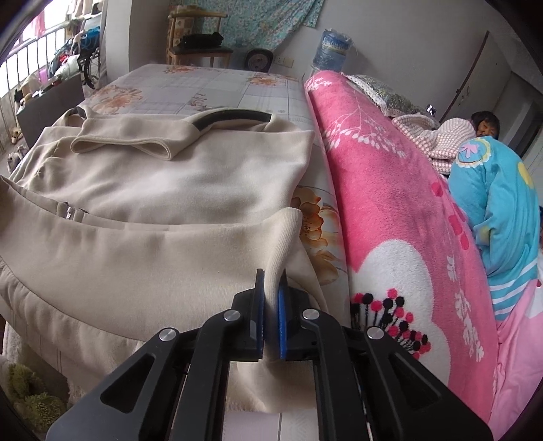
Estimate how far from the lens the pink flowered blanket at 390,217 is. In millimeters, please. Digits only. 213
Estimate how far from the lens pixel 337,129 is. In millimeters, please. Digits only. 354
Estimate how far from the lens pixel 307,77 is. In millimeters, please. Digits only. 1520
Estimate how far from the lens pixel 260,215 is. In millimeters, please. Digits only. 183
Estimate how far from the lens pixel 311,197 is. In millimeters, please. Digits only. 225
